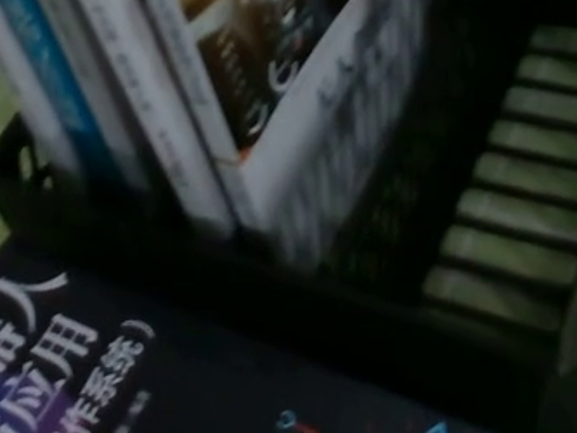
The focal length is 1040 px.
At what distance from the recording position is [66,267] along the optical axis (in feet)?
1.457

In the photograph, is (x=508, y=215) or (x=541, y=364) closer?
(x=541, y=364)

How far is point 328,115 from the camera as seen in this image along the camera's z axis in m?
0.468

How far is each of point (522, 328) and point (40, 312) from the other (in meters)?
0.210

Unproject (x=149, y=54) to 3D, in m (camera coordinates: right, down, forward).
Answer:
(-0.049, -0.058, 0.366)

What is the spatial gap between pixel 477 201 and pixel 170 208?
160mm

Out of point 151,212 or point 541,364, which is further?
point 151,212

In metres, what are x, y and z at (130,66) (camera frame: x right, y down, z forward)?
(-0.056, -0.053, 0.365)

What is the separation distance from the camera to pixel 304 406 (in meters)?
0.391

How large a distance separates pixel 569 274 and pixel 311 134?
136mm

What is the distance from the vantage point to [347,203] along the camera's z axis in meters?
0.502

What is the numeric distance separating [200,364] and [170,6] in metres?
0.141

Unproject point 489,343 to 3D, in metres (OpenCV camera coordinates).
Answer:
(0.068, 0.043, 0.371)

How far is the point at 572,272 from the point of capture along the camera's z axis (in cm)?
49.3

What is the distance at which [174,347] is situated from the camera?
41.1cm

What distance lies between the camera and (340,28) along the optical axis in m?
0.456

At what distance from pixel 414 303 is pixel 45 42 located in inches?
8.16

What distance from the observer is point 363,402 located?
0.391m

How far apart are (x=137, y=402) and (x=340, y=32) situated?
18.1cm

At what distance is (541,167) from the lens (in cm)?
53.1
